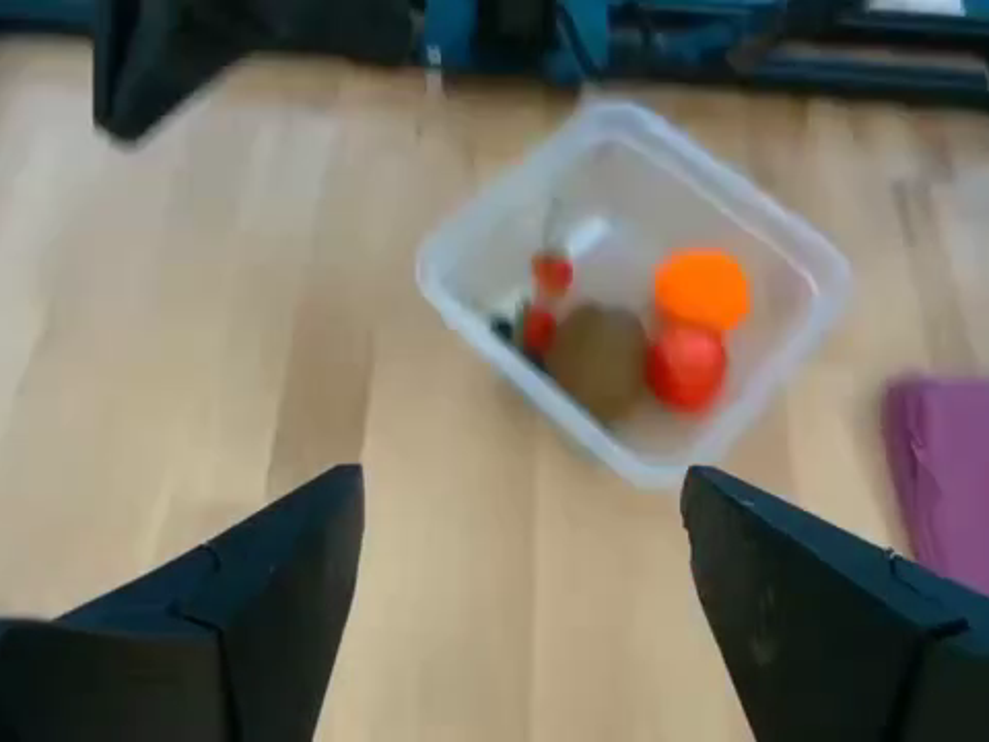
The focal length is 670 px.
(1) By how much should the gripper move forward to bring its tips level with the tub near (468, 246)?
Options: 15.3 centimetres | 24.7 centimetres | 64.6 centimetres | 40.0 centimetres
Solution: 24.7 centimetres
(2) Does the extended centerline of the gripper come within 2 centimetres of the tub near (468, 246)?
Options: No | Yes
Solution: Yes
